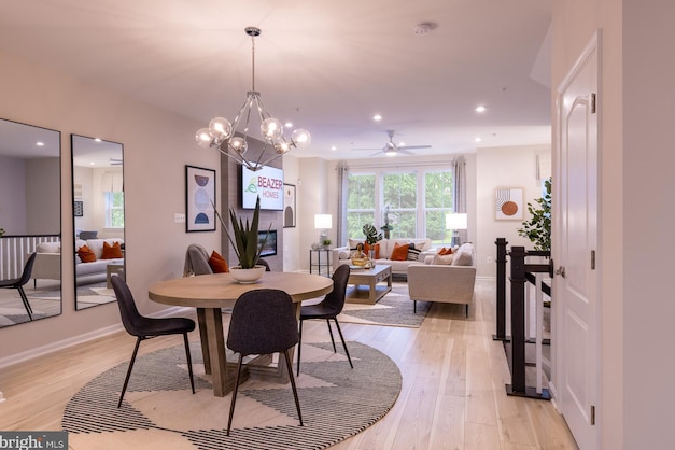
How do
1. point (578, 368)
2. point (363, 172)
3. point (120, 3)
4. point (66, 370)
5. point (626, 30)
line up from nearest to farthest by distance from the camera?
point (626, 30), point (578, 368), point (120, 3), point (66, 370), point (363, 172)

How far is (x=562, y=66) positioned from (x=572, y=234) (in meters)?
1.06

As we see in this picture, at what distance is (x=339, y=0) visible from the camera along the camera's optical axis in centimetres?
267

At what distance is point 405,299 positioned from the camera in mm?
6075

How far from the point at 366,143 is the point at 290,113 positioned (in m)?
2.50

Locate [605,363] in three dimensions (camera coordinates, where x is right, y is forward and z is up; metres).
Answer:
(1.11, 1.74, -0.57)

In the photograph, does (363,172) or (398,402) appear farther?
(363,172)

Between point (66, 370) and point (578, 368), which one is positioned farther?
point (66, 370)

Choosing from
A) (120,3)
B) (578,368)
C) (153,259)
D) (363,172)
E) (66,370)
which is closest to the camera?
(578,368)

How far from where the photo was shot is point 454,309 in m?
5.45

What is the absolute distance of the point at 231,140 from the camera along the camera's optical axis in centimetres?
377

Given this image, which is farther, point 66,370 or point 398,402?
point 66,370

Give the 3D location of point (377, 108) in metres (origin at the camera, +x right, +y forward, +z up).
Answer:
(0.50, 5.22, 1.45)

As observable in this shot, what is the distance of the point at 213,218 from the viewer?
6026 millimetres

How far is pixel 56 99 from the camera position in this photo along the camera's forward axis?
3.81 m

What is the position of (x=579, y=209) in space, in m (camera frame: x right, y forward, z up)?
(1.21, 2.10, 0.08)

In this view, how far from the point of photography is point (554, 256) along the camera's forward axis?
2.65m

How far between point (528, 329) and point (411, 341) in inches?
44.8

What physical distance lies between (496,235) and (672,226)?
22.7 feet

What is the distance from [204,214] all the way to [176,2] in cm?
348

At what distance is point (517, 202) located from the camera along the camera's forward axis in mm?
8004

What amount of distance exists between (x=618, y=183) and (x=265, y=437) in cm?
205

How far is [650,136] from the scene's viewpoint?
1509 mm
